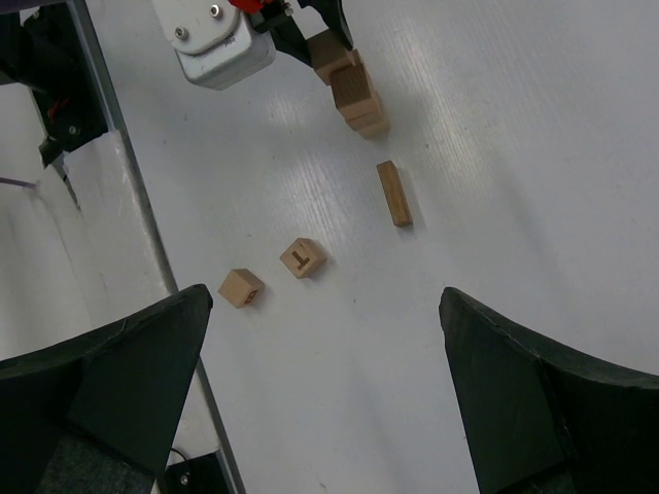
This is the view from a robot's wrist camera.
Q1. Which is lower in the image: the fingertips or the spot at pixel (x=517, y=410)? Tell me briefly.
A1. In the image, the spot at pixel (x=517, y=410) appears lower than the fingertips.

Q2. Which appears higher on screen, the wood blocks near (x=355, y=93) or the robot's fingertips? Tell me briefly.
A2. The wood blocks near (x=355, y=93) is higher in the image.

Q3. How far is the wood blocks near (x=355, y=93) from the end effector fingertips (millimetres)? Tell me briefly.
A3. 223 millimetres.

